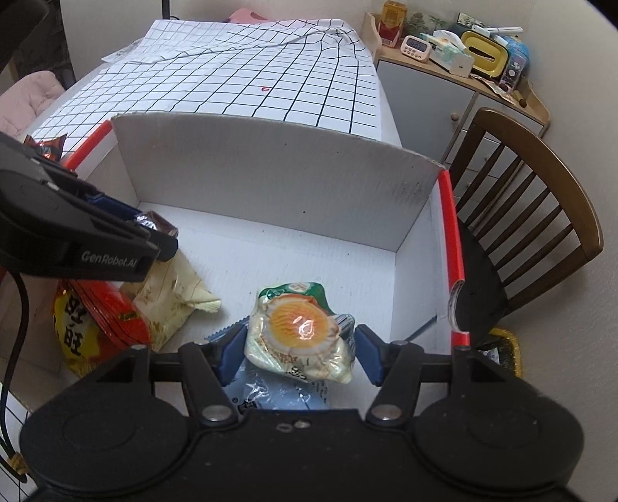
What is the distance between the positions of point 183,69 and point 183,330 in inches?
22.47

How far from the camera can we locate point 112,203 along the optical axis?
158mm

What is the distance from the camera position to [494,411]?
1.99 inches

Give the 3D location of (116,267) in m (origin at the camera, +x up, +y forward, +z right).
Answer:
(-0.002, 0.097, -0.075)

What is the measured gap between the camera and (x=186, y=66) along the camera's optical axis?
1.597ft

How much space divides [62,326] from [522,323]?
104.2 centimetres

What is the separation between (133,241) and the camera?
10.4 centimetres

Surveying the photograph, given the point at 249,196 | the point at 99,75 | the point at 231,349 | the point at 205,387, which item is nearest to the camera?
the point at 205,387

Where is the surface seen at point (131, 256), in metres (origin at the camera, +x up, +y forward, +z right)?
(0.003, 0.104, -0.072)

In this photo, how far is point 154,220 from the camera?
0.182 metres

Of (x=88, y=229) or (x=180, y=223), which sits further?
(x=180, y=223)

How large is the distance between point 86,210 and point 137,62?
70.5 cm

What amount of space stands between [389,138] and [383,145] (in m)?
0.232

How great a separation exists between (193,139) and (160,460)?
220mm

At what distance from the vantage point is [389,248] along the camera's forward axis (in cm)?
26.2

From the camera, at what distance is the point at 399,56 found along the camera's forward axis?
0.577m

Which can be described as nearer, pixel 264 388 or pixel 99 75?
pixel 264 388

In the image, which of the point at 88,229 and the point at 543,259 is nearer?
the point at 88,229

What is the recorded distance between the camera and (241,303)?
22.7 centimetres

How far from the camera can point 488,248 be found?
0.696 m

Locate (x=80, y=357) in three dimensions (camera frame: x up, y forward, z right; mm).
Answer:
(-57, 129, -135)

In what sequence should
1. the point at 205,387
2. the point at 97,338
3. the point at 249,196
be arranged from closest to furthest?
1. the point at 205,387
2. the point at 97,338
3. the point at 249,196

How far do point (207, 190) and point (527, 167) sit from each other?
0.745 meters
